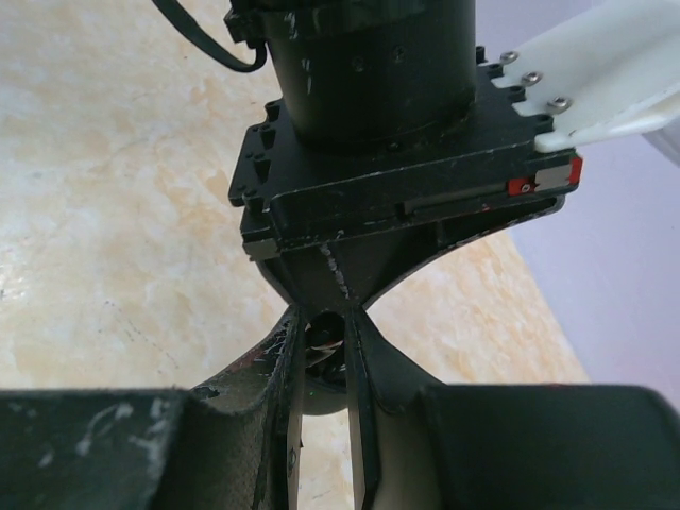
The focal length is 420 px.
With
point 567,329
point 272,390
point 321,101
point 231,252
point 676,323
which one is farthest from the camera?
point 567,329

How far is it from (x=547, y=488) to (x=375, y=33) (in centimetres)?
9.2

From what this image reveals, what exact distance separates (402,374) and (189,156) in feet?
1.180

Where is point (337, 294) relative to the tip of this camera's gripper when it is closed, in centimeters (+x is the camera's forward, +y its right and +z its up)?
(1.9, 0.3, 0.6)

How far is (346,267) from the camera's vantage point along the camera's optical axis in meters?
0.156

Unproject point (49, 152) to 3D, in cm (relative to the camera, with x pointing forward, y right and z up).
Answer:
(31.6, -22.3, 8.1)

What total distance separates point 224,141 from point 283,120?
304 mm

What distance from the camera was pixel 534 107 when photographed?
11.4 centimetres

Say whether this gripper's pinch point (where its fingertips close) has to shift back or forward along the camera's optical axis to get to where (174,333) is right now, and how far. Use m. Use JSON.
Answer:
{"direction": "forward", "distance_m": 0.157}

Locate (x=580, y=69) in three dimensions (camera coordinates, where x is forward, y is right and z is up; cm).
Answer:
(11.5, 6.7, 5.3)

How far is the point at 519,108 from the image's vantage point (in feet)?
0.382

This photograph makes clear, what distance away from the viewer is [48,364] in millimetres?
255

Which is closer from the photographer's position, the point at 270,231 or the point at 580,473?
the point at 580,473

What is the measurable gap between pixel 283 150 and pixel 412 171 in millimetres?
43

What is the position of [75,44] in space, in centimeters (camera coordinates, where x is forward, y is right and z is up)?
(37.5, -24.1, 19.6)

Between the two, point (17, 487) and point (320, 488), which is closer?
point (17, 487)

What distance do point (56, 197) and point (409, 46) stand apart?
0.307 m

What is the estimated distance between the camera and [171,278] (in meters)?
0.324

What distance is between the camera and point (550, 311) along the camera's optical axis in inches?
24.45

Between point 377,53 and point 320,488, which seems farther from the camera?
point 320,488

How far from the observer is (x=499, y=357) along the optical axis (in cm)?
50.1

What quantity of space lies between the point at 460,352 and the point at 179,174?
1.138 ft

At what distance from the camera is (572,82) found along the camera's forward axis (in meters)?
0.114

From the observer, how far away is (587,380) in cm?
58.7

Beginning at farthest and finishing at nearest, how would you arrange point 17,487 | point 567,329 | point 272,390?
point 567,329
point 272,390
point 17,487

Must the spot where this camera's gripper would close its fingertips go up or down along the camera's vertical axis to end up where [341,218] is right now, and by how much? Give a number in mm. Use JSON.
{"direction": "up", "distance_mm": 32}

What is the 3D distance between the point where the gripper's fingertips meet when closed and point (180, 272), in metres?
0.219
